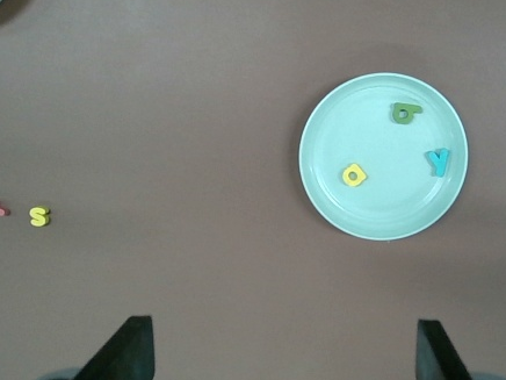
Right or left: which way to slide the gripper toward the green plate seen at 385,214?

right

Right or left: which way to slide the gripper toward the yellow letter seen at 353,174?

right

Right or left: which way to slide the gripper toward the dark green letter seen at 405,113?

right

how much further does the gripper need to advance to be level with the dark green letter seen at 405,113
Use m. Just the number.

0.382

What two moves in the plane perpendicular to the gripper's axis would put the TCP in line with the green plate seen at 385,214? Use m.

0.098 right, 0.046 down

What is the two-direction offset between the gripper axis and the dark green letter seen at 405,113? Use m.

0.118 right, 0.078 up

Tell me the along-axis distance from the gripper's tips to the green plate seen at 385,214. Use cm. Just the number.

38.9

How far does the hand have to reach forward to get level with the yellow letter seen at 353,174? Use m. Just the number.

0.388

